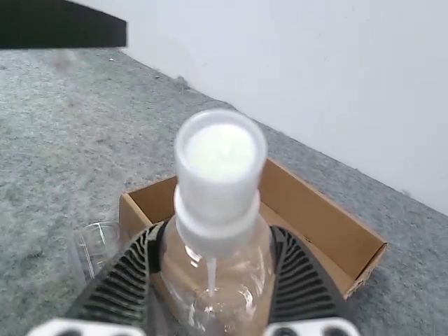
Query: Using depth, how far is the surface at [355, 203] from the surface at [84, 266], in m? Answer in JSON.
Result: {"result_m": 0.348}
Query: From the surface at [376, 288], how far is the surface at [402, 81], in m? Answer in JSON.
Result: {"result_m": 0.286}
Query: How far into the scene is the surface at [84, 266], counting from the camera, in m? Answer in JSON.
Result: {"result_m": 0.281}
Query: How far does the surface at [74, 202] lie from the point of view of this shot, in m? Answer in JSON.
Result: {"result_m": 0.334}
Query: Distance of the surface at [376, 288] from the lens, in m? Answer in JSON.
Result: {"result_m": 0.330}
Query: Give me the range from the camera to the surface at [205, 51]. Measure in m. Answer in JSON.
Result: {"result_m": 0.596}
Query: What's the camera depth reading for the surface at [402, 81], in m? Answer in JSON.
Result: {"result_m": 0.443}
